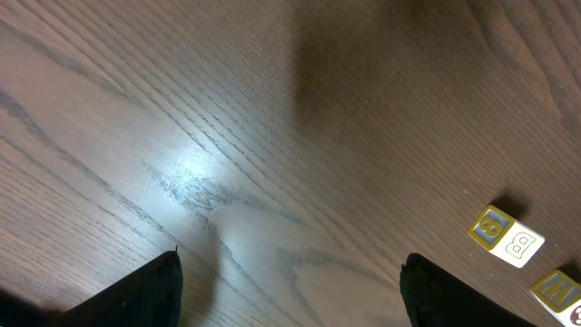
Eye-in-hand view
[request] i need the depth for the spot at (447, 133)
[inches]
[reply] 8.6
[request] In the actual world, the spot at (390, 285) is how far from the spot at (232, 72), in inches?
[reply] 8.5
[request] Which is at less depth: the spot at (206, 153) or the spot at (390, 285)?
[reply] spot at (206, 153)
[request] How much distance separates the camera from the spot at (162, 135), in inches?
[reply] 8.2
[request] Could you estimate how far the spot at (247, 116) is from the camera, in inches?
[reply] 8.2
